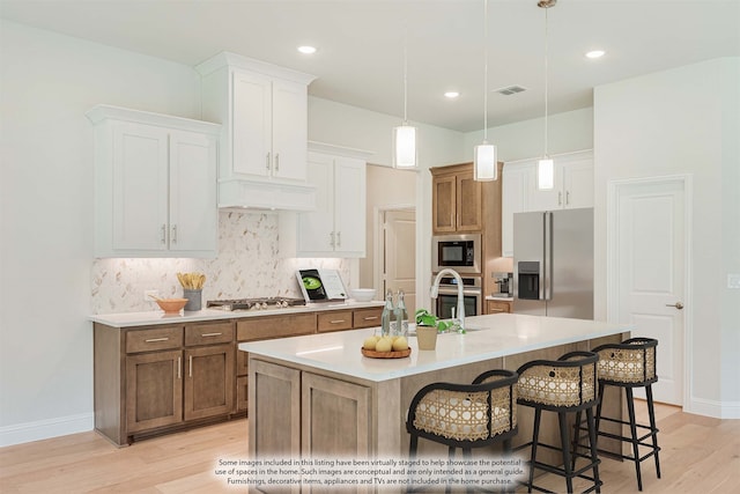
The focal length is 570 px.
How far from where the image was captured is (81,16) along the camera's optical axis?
3848 mm

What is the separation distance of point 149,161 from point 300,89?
4.81ft

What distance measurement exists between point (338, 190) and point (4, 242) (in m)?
2.81

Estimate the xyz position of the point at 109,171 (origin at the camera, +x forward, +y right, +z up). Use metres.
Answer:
(4.14, -1.88, 0.54)

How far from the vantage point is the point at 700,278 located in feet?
15.7

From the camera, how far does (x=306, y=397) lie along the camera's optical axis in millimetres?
2637

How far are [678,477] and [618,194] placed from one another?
2724 millimetres

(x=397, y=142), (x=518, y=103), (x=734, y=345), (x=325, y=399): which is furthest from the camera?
(x=518, y=103)

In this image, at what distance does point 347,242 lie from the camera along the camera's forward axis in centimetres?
567

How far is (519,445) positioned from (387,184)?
5481mm

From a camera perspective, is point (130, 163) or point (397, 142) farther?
point (130, 163)

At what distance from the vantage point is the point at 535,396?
2.82 m

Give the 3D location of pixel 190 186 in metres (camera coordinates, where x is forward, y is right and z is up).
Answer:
(4.50, -1.41, 0.47)

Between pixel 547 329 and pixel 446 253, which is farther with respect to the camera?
pixel 446 253

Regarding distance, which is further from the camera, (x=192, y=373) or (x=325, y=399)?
(x=192, y=373)

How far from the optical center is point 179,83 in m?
4.77

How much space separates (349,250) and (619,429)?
2.92 m

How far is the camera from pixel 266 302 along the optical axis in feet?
15.9

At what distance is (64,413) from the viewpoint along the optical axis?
414cm

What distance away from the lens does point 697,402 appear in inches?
187

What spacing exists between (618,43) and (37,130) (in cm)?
428

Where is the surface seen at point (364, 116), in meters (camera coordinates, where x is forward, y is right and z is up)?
(6.18, -0.06, 1.41)

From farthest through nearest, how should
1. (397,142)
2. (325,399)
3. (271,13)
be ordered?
(271,13), (397,142), (325,399)
